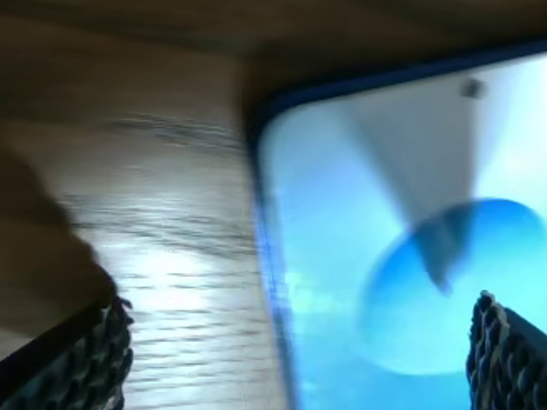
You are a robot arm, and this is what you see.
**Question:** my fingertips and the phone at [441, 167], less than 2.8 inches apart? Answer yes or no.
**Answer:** yes

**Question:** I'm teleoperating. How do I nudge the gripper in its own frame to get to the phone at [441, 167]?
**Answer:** right: 1.0 inches, then up: 1.1 inches, then forward: 0.4 inches

